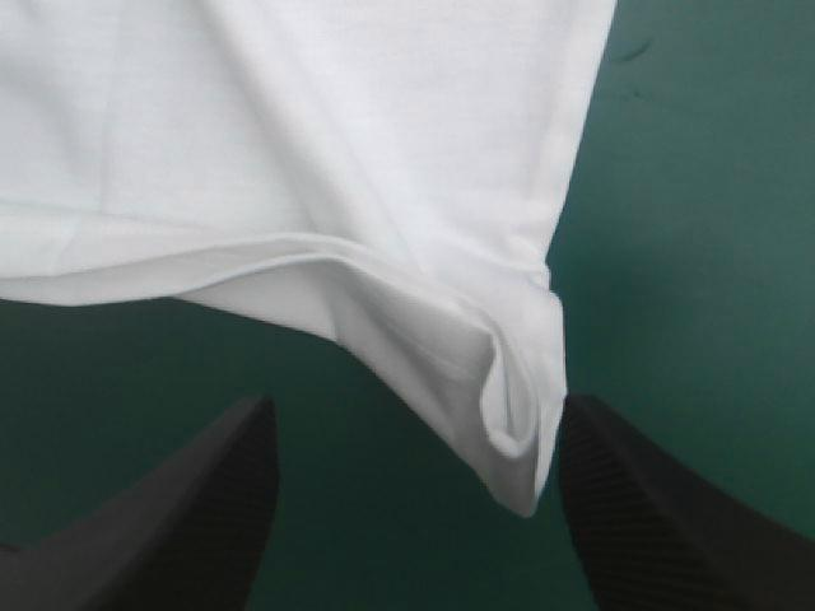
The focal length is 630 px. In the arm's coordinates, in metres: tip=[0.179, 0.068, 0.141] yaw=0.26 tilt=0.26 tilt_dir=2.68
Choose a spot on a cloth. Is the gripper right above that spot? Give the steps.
Cloth: pixel (344, 171)
Spot straight below the gripper: (446, 362)
Gap right in the picture: about -0.030 m
Gap up in the picture: about 0.050 m
Picture right, in the arm's axes = (cos(yaw), sin(yaw)) = (cos(0.26), sin(0.26)) = (0.966, 0.257)
Picture up, in the arm's axes = (-sin(yaw), cos(yaw)) = (-0.257, 0.966)
Move = gap right * picture right + gap up * picture up = -0.030 * (0.966, 0.257) + 0.050 * (-0.257, 0.966) = (-0.042, 0.041) m
Goal = tip + move = (0.179, 0.068) + (-0.042, 0.041) = (0.137, 0.109) m
Length of the move = sqrt((-0.042)^2 + 0.041^2) = 0.059 m
Lined up (within 0.02 m)? 0.059 >= 0.02, so no
